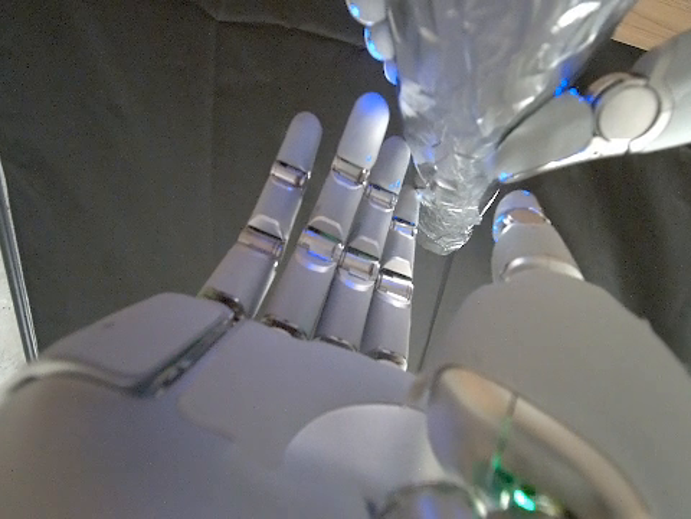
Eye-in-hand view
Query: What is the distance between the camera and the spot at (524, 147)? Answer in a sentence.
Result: The spot at (524, 147) sits 0.085 meters from the camera.
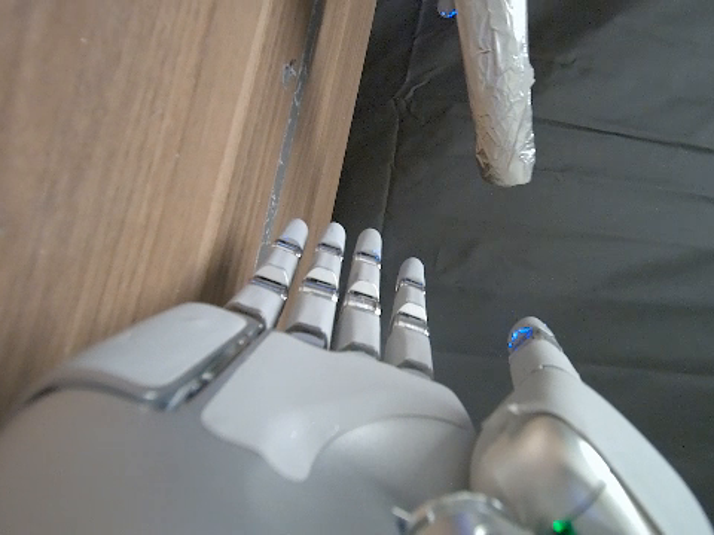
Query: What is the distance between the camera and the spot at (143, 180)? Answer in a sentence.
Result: The spot at (143, 180) sits 0.132 meters from the camera.
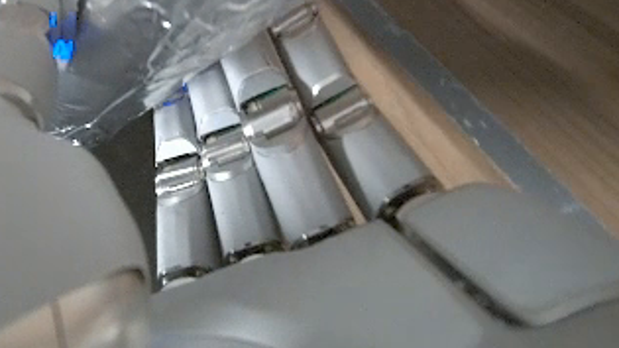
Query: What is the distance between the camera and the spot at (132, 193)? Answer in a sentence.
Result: The spot at (132, 193) sits 0.453 meters from the camera.
